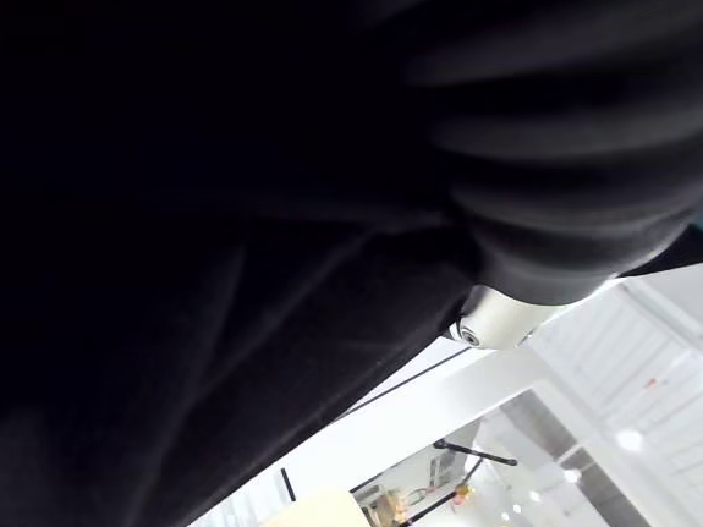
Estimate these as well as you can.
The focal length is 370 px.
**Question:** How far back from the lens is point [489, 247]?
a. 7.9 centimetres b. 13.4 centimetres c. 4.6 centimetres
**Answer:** a

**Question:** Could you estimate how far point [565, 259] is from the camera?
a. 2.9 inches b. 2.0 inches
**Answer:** a

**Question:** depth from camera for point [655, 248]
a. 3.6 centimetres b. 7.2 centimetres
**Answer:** b

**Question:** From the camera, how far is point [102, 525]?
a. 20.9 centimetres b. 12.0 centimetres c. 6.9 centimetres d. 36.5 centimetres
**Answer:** c

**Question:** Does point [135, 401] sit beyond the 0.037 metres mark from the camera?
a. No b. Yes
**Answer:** b

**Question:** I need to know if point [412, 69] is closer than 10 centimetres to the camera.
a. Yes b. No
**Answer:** a

